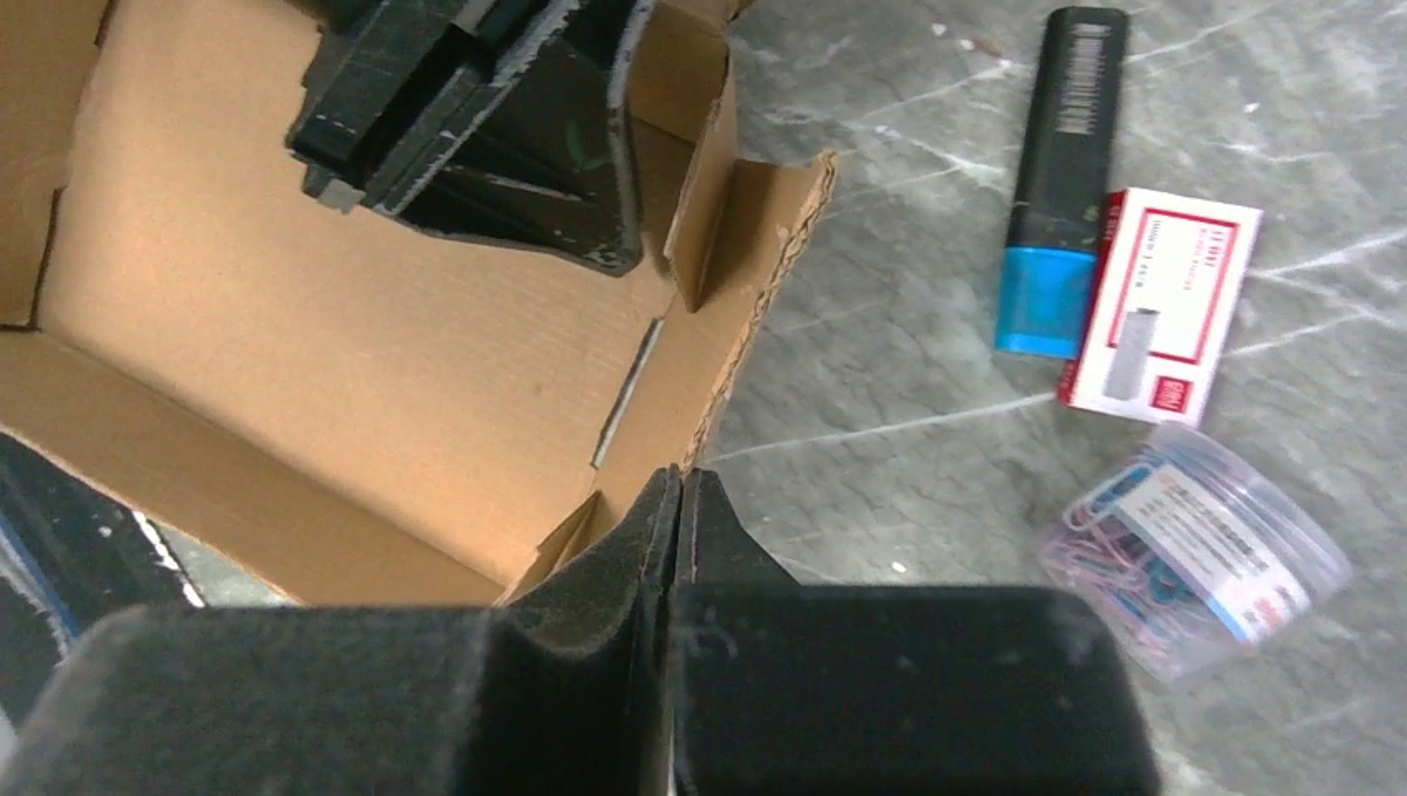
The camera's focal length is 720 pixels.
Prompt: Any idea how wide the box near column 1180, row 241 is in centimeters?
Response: 3.9 cm

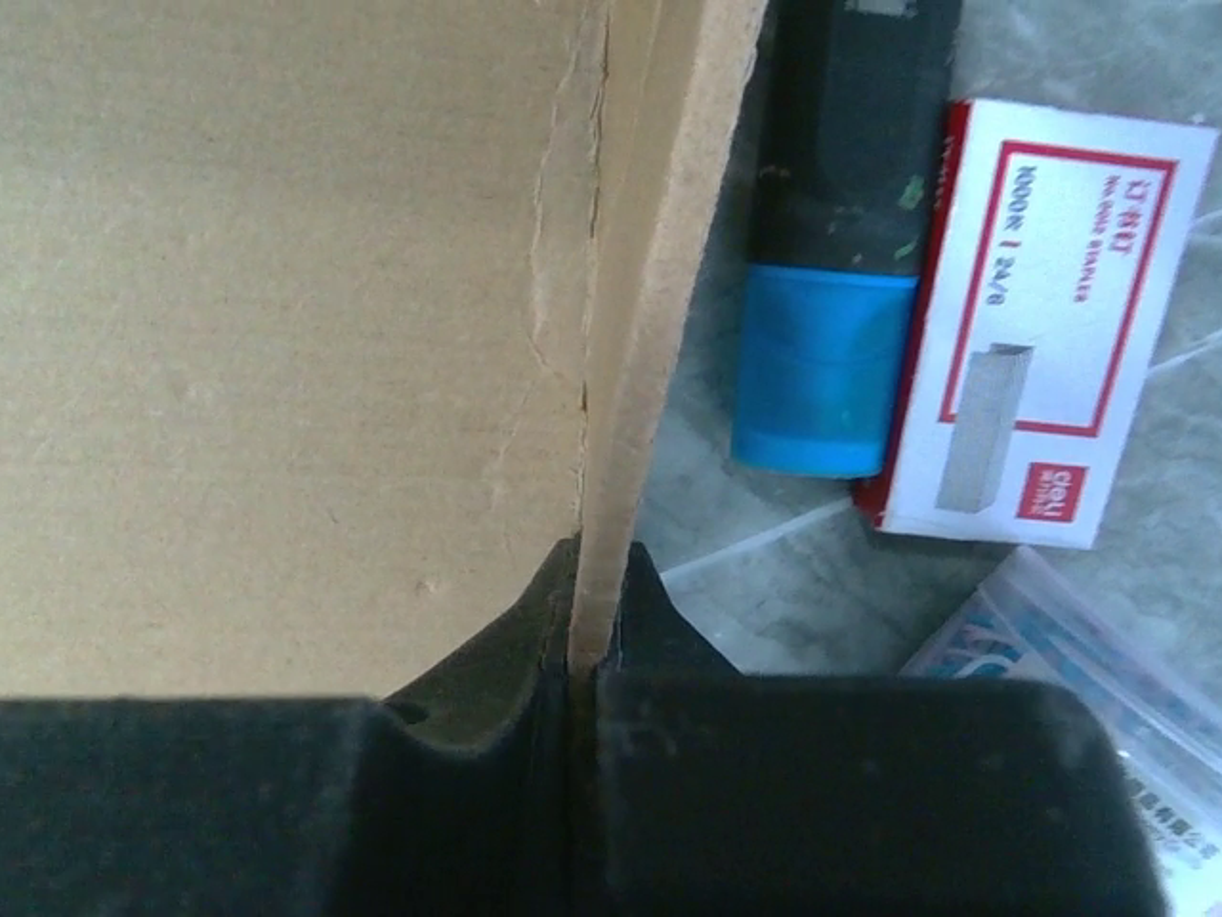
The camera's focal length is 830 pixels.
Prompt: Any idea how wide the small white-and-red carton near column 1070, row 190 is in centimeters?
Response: 3.9 cm

